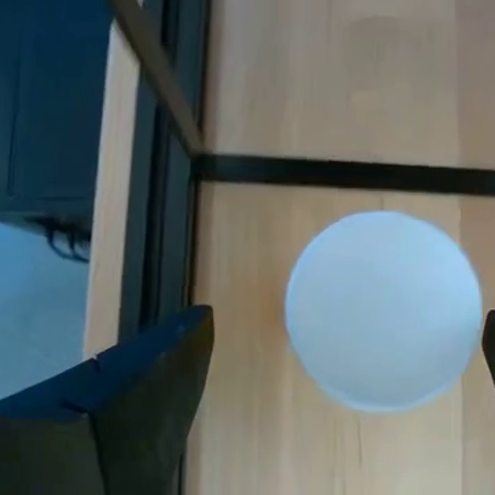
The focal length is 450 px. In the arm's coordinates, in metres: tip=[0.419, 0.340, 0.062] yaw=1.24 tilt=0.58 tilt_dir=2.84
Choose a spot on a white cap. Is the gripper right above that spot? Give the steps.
White cap: at (384, 314)
Where the gripper would land: (351, 329)
Error right in the picture ≈ 0.008 m
Error up in the picture ≈ 0.003 m
Picture right, in the arm's axes = (cos(yaw), sin(yaw)) = (cos(1.24), sin(1.24)) = (0.325, 0.946)
Picture up, in the arm's axes = (-sin(yaw), cos(yaw)) = (-0.946, 0.325)
Move = error right * picture right + error up * picture up = 0.008 * (0.325, 0.946) + 0.003 * (-0.946, 0.325) = (0.000, 0.009) m
New position = tip + move = (0.419, 0.340) + (0.000, 0.009) = (0.419, 0.349) m
Length of the move = sqrt(0.000^2 + 0.009^2) = 0.009 m
Lined up (within 0.02 m)? 0.009 < 0.02, so yes
